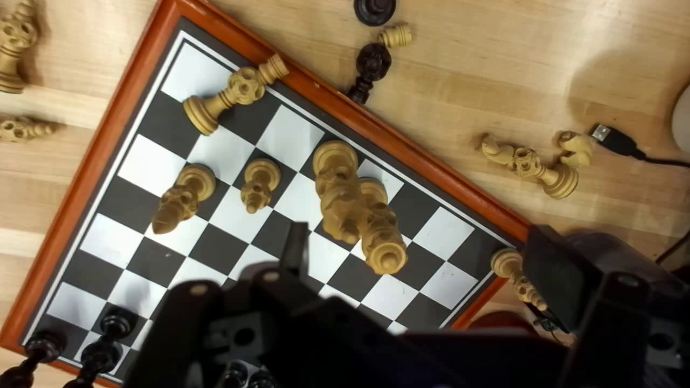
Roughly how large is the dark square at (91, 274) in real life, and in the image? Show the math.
Actual span ≈ 4.2 cm
Endpoints: (68, 264), (114, 285)
Span in pixels = √((114 - 68)² + (285 - 264)²) = 51 px
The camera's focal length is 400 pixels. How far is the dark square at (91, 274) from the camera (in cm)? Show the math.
Distance = focal length × actual span / span in pixels = 400 × 4.2 / 51 = 32.9 cm
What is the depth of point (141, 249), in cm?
34.0
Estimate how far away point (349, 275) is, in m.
0.359
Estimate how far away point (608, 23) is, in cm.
31.0
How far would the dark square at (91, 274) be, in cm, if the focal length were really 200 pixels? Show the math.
Distance = focal length × actual span / span in pixels = 200 × 4.2 / 51 = 16.5 cm
